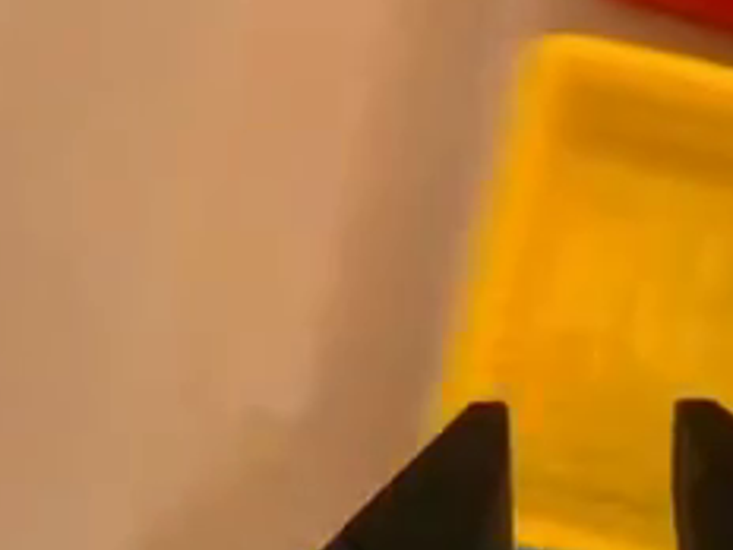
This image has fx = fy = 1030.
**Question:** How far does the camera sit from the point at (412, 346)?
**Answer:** 35 cm or so.

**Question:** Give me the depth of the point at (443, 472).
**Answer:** It's about 9 cm away.

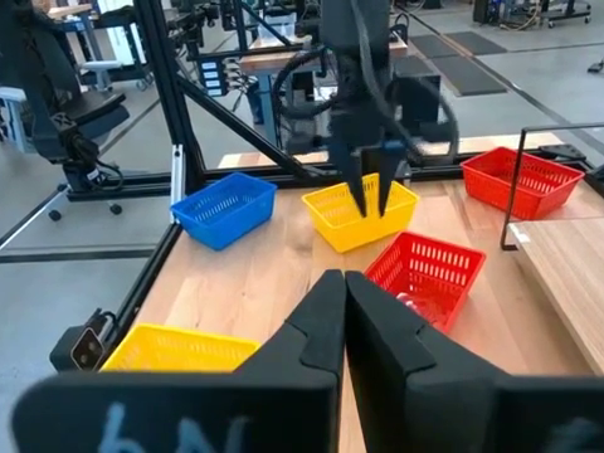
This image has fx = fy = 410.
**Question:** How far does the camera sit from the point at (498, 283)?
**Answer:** 53 cm or so.

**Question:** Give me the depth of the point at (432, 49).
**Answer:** It's about 529 cm away.

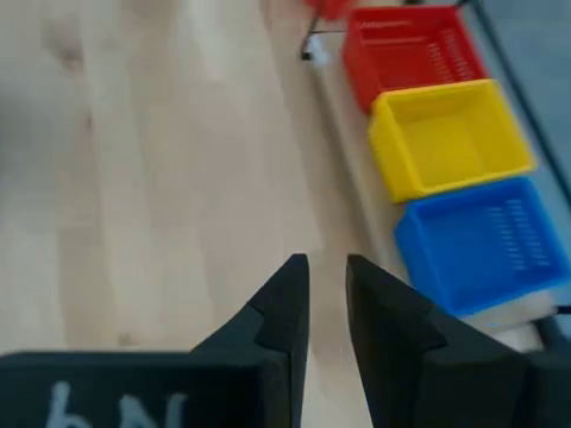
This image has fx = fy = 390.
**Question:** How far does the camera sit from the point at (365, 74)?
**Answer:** 43 cm or so.

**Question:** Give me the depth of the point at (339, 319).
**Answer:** It's about 43 cm away.

